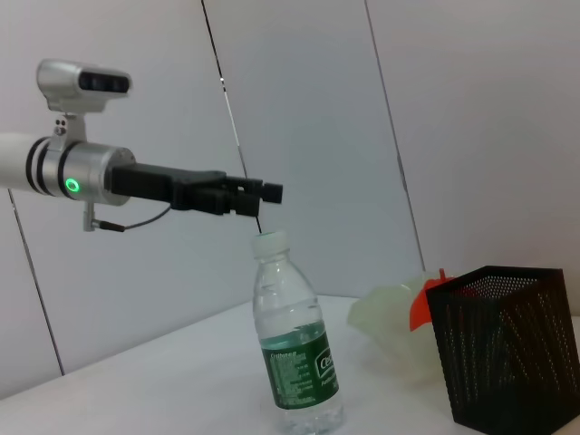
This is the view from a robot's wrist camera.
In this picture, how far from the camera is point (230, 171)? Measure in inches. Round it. 41 inches
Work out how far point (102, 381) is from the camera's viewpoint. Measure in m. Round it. 0.78 meters
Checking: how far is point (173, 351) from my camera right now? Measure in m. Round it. 0.84 meters
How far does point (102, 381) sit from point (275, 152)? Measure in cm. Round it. 46 centimeters
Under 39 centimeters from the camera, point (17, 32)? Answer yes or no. no
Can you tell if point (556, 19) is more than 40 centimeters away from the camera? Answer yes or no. yes
